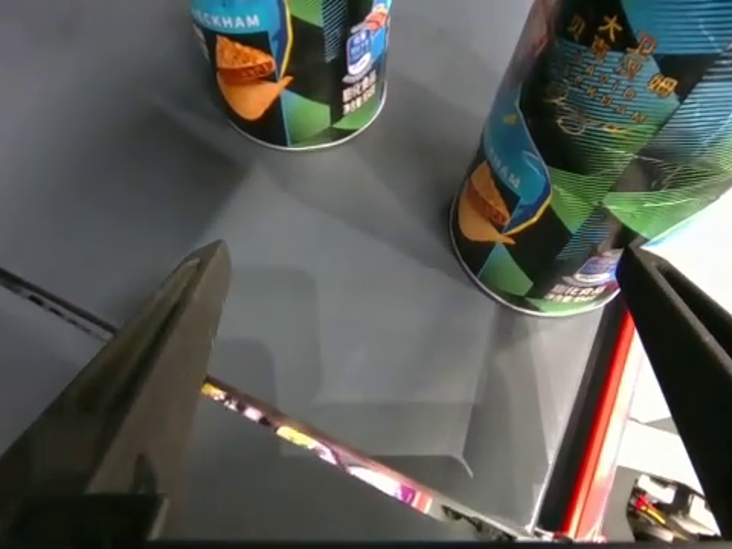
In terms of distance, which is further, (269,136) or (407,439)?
(269,136)

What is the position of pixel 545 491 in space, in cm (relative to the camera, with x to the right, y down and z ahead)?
(5.3, 6.4, 14.5)

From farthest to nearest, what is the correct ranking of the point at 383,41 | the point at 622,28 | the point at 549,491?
1. the point at 383,41
2. the point at 549,491
3. the point at 622,28

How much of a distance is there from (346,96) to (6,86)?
0.449ft

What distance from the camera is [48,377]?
0.159 meters

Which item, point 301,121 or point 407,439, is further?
point 301,121

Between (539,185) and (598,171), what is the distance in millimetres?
17

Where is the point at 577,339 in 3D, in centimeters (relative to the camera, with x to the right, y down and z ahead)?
(7.0, 2.2, 16.4)

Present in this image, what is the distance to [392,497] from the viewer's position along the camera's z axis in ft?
0.471

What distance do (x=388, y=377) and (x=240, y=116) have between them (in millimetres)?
109

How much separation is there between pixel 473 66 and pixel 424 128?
0.041 m

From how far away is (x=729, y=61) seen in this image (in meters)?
0.083

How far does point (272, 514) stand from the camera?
14.3 centimetres

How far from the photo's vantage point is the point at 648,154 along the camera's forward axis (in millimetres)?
103

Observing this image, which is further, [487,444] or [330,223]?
[330,223]

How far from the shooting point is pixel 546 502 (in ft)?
0.473

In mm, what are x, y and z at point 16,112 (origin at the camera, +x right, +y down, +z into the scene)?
(-134, -62, 201)

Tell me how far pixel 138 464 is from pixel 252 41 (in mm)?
124

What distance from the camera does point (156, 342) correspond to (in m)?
0.092

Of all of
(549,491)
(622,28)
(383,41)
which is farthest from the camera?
(383,41)

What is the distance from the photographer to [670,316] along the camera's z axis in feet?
0.334

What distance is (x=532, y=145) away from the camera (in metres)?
0.120

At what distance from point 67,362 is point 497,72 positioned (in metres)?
0.193
